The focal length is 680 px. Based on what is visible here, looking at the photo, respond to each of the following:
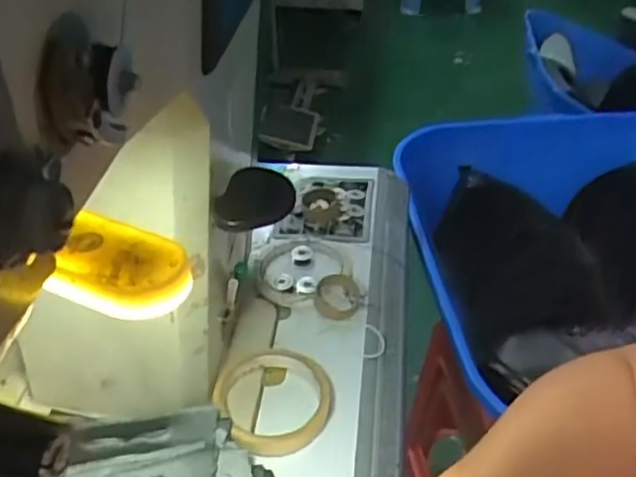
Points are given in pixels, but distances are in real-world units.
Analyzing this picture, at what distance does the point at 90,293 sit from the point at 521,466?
21.5cm

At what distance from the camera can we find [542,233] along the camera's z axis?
36.92 inches

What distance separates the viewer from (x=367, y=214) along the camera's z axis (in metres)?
0.714

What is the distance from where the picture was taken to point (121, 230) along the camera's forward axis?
0.784 ft

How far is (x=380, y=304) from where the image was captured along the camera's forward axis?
609 mm

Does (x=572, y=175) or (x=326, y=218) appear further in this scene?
(x=572, y=175)

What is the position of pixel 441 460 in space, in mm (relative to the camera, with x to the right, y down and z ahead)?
(234, 422, 1287)

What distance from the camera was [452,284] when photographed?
34.15 inches

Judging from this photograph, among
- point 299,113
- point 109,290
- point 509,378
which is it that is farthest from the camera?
point 299,113

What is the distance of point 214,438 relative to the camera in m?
0.480

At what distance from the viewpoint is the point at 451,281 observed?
2.862 ft

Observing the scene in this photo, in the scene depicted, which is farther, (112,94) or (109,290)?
(109,290)

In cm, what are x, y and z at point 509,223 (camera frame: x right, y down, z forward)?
(26.5, -2.0, 93.7)

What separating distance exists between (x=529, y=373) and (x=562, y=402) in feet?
1.002

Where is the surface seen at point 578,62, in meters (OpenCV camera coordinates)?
(0.748, -0.505, 1.943)

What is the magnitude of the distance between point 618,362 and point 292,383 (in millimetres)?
248

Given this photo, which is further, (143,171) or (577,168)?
(577,168)

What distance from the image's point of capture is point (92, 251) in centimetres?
23.3

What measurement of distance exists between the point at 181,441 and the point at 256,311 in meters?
0.155

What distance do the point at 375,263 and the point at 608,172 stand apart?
0.533 m

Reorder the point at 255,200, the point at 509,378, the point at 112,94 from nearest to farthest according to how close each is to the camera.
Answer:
the point at 112,94 < the point at 255,200 < the point at 509,378

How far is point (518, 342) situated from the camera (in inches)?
27.31

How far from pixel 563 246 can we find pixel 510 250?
0.273 ft
